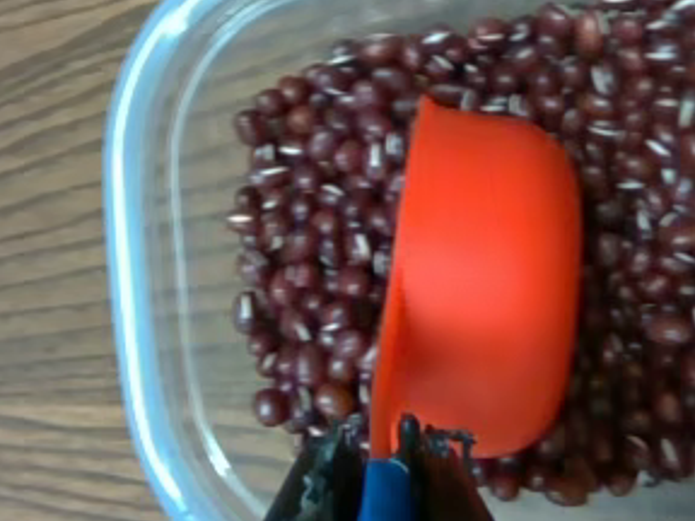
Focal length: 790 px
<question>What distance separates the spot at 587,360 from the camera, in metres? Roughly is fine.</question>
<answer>0.14 metres</answer>
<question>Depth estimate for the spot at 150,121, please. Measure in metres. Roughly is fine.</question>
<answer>0.14 metres</answer>
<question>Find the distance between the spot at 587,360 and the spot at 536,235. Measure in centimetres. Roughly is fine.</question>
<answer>3 centimetres</answer>
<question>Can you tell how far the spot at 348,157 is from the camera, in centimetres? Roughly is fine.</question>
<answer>15 centimetres</answer>
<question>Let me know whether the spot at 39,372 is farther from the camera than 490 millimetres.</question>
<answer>no</answer>
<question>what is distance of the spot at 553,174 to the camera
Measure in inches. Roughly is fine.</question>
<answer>5 inches</answer>
